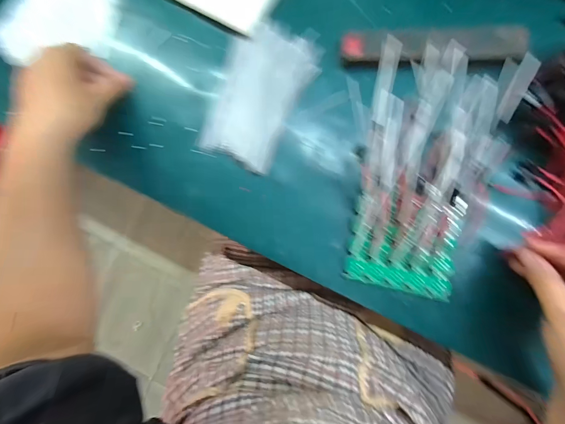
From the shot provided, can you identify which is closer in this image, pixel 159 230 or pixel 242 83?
pixel 242 83

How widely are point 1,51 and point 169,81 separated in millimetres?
201

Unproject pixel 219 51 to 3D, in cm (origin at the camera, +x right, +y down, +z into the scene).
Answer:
(-7.7, -19.6, 30.8)

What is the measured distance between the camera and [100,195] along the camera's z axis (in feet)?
3.039

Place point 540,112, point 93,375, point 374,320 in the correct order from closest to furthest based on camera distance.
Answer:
point 93,375
point 540,112
point 374,320

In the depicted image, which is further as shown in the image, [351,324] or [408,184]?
[351,324]

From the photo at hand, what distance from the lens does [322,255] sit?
293 millimetres

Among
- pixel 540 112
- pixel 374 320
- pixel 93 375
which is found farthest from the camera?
pixel 374 320

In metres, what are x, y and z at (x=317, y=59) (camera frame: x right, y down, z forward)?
(0.040, -0.177, 0.293)

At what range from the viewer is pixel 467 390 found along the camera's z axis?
1.063 metres

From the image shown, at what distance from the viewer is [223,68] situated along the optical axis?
1.004ft

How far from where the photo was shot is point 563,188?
0.260 meters

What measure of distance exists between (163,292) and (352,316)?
942 mm

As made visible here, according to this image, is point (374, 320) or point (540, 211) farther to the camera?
point (374, 320)

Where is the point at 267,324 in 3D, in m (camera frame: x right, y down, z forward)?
(-0.020, 0.150, 0.339)

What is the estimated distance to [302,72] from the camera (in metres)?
0.290

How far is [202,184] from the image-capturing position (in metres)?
0.303

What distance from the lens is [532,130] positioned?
0.858 ft

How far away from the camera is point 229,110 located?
0.297 metres

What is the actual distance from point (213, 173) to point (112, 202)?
871 mm

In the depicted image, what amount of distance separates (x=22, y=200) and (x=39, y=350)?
0.445 feet

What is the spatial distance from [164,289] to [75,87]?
0.965m

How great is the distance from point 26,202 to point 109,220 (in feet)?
2.871
